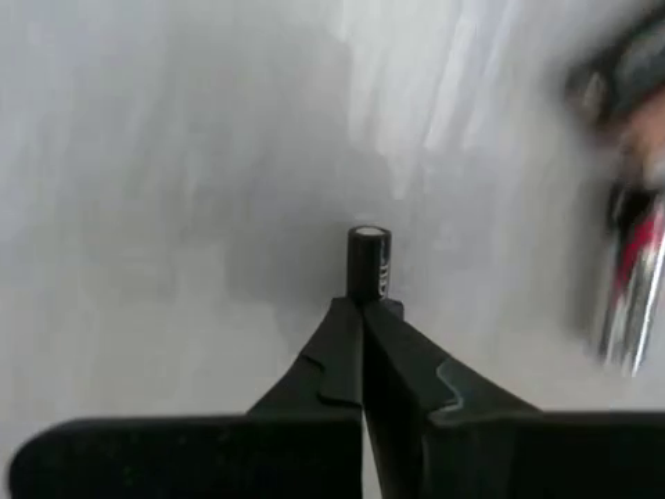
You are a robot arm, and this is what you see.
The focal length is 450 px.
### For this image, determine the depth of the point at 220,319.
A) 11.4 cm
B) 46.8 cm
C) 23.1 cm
A

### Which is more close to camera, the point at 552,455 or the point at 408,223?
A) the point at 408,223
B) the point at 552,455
B

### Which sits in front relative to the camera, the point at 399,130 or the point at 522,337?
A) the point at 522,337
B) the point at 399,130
B

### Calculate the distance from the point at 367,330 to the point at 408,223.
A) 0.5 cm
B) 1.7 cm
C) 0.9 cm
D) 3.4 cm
D

